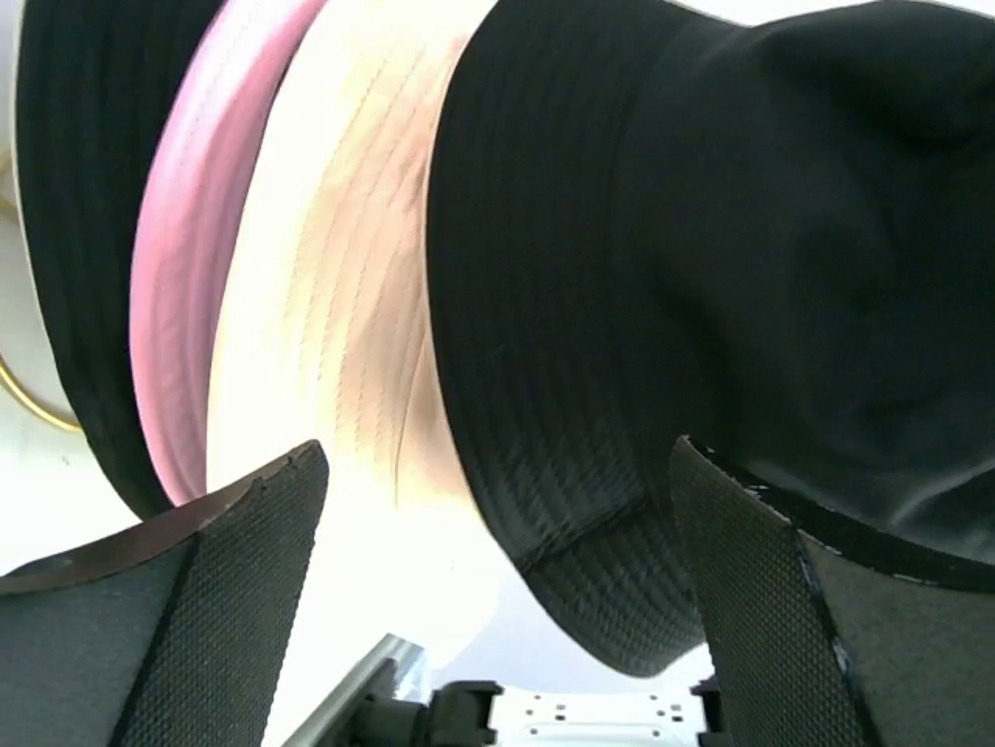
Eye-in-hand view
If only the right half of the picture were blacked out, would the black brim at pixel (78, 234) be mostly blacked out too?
no
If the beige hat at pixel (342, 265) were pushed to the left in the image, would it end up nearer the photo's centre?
no
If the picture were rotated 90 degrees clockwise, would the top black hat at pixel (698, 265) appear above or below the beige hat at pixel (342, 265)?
below
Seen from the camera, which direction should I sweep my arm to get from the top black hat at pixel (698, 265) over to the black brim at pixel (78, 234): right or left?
left
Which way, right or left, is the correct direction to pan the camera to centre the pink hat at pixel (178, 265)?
left
